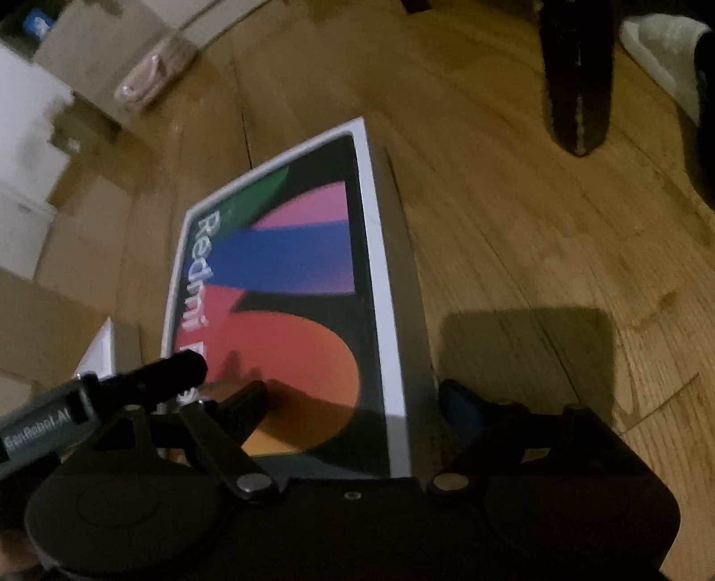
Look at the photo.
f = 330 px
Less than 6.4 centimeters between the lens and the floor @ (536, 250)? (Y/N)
N
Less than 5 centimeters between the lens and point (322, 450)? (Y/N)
N
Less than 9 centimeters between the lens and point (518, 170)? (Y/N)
N
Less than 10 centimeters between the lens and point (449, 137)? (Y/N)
N
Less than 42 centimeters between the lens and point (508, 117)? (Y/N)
Y
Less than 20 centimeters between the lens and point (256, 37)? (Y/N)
N
